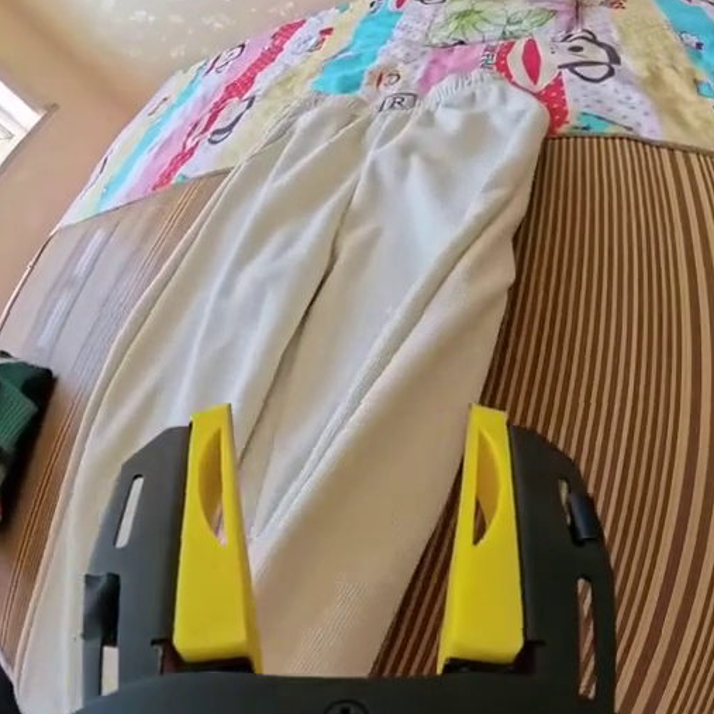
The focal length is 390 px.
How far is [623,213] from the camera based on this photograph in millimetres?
288

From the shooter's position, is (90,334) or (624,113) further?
(90,334)

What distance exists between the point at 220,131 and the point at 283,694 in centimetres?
87.2

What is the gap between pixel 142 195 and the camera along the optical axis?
729 mm

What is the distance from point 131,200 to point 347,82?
501 millimetres

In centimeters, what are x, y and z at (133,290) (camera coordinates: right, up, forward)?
(-33.5, 10.9, 54.1)

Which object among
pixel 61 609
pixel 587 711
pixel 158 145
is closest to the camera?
pixel 587 711

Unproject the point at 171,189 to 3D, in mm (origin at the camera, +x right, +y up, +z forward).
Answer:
(-339, 320, 662)

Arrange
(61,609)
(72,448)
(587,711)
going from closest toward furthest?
(587,711) < (61,609) < (72,448)

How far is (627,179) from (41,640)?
32.20 inches

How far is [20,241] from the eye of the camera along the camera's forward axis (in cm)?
121.1

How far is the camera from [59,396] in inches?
20.34

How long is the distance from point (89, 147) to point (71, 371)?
143.2 centimetres

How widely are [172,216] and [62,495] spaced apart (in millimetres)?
456

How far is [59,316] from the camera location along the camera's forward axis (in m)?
0.657

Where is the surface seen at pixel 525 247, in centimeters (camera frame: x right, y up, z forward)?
(13.7, 9.3, 30.4)

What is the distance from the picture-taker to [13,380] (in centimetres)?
49.1

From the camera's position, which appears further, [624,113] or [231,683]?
[624,113]

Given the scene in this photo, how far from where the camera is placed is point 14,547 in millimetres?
416

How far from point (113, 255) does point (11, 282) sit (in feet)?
3.524

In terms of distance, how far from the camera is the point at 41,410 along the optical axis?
529mm

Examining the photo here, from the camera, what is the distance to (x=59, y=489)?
1.372 feet

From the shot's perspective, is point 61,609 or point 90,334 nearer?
point 61,609
